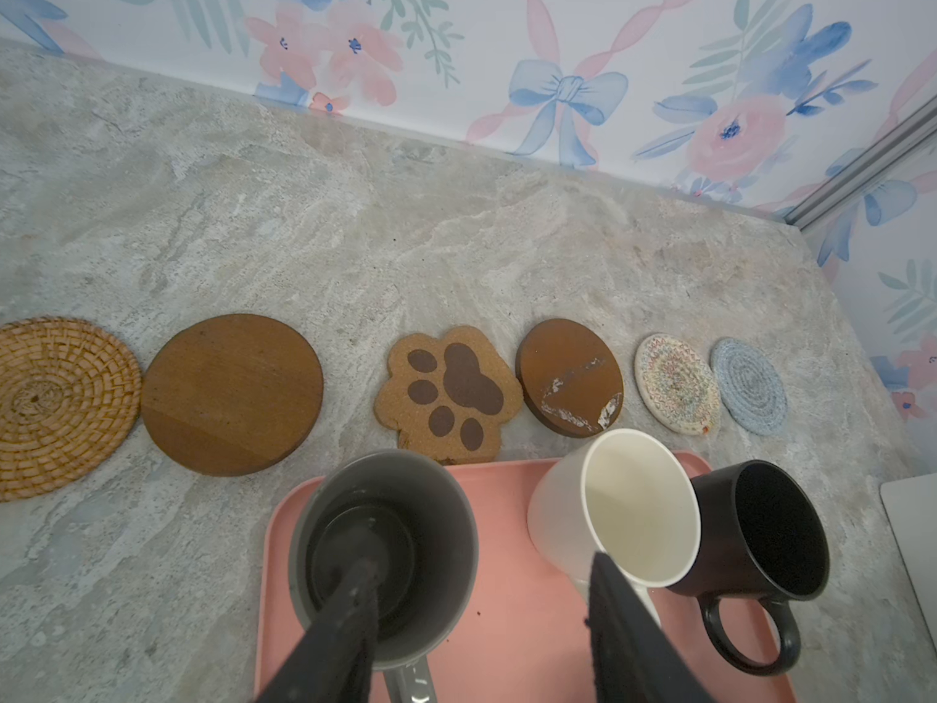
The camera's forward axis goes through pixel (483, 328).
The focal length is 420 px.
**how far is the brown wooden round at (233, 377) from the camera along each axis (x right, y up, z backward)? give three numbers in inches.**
(-6.5, -1.0, -11.1)

